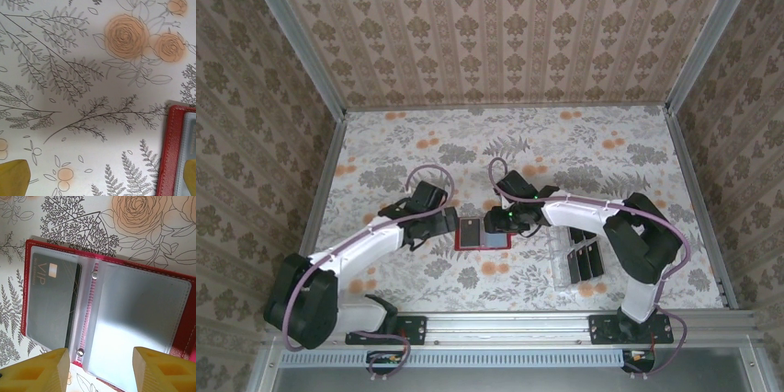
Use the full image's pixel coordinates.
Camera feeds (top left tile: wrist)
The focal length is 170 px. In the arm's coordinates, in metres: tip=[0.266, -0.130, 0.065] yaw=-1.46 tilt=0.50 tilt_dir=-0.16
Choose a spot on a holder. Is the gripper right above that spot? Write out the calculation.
Holder: at (170, 160)
Spot straight below the gripper: (103, 146)
Gap right in the picture ≈ 0.057 m
Gap up in the picture ≈ -0.013 m
Picture right, in the arm's axes = (cos(yaw), sin(yaw)) = (cos(-1.46), sin(-1.46)) = (0.111, -0.994)
Picture up, in the arm's axes = (-sin(yaw), cos(yaw)) = (0.994, 0.111)
Move = gap right × picture right + gap up × picture up = 0.057 × (0.111, -0.994) + (-0.013) × (0.994, 0.111) = (-0.007, -0.058) m
Goal = tip + move = (0.266, -0.130) + (-0.007, -0.058) = (0.259, -0.188) m
Distance to move = √((-0.007)² + (-0.058)²) = 0.058 m
Lined up (within 0.02 m)? 0.058 ≥ 0.02, so no
